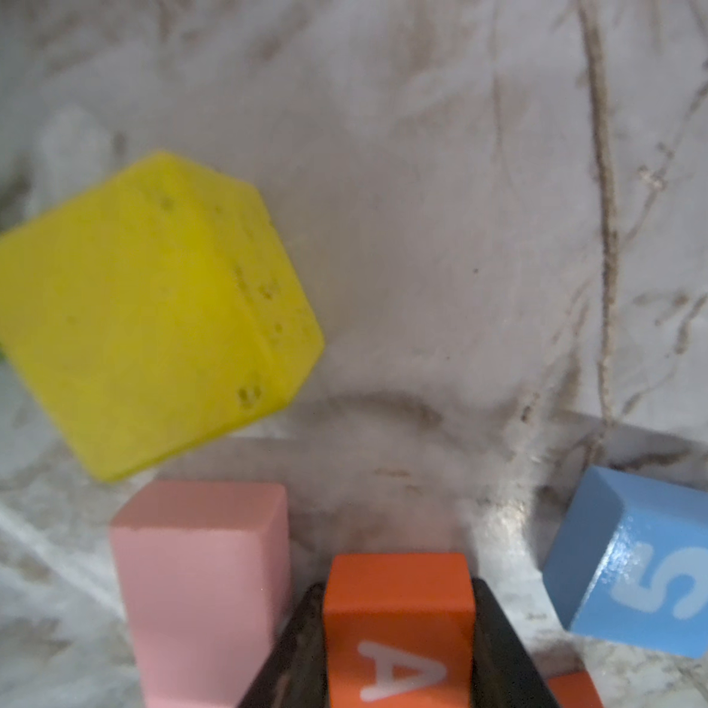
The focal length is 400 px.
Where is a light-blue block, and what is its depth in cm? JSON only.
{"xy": [656, 552], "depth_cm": 7.5}
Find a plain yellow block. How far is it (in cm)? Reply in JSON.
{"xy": [137, 300], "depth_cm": 4.5}
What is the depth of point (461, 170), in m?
0.07
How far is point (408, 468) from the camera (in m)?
0.09
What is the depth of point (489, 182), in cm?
6.9
